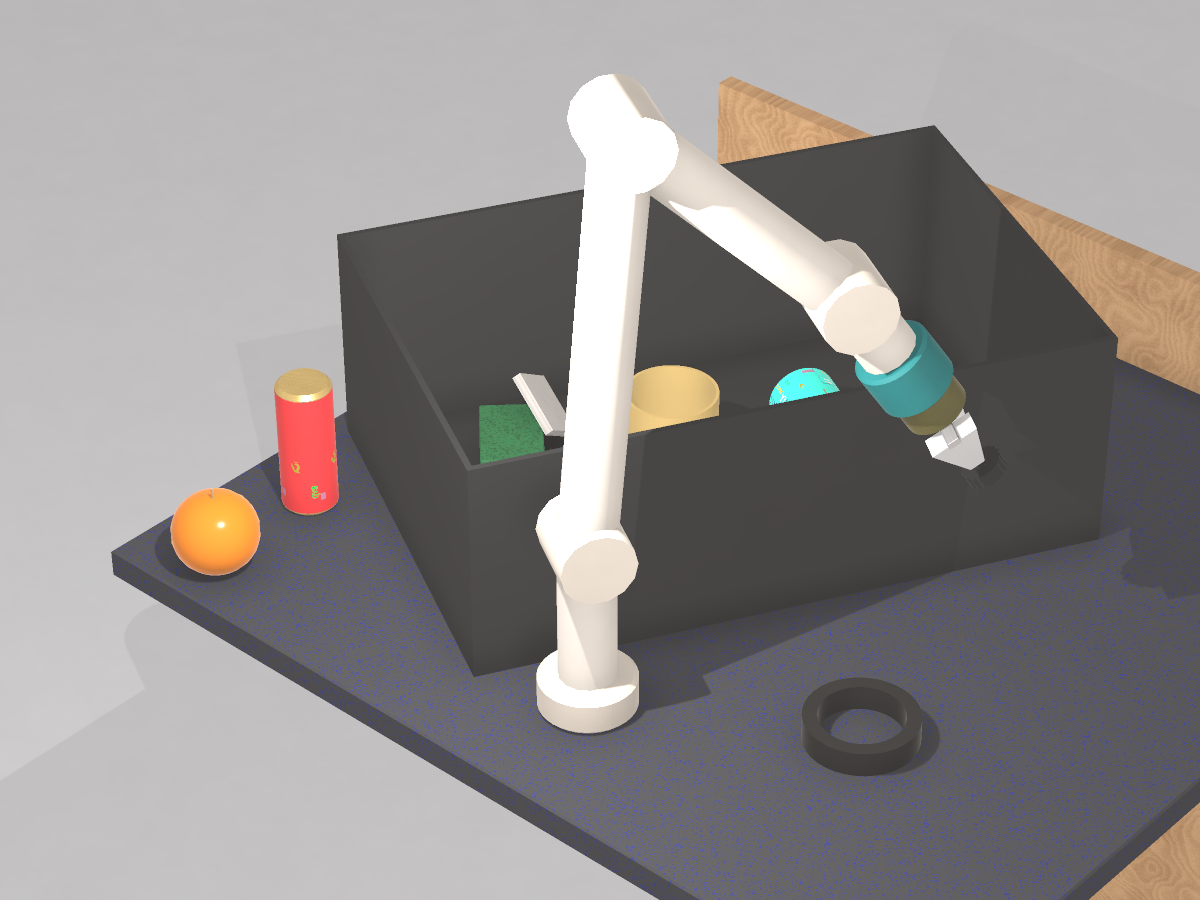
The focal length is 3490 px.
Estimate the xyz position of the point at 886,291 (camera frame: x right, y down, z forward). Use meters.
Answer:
(0.232, -0.128, 2.824)

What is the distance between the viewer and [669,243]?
3.346m

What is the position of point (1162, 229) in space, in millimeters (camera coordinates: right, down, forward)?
(810, -318, 5031)

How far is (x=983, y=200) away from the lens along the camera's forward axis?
328.7cm

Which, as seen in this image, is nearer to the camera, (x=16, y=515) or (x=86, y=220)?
(x=16, y=515)

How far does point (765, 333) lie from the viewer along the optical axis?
3445 mm

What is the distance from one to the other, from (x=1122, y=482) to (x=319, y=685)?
0.786m

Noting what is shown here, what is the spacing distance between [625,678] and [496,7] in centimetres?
277.7

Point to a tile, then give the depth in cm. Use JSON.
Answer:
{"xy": [542, 403], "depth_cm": 328.2}

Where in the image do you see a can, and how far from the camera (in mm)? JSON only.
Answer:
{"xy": [306, 441], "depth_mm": 3182}

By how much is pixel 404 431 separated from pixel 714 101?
2319 millimetres

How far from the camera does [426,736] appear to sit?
297.4 centimetres

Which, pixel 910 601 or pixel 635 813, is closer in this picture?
pixel 635 813

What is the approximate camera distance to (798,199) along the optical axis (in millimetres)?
3369

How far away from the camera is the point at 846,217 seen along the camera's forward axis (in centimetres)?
340.0

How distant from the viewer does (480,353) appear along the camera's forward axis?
3343 millimetres

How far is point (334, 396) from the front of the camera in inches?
184.65

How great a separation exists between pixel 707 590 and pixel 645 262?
41.3 cm

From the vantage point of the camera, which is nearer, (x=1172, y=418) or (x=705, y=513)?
(x=705, y=513)
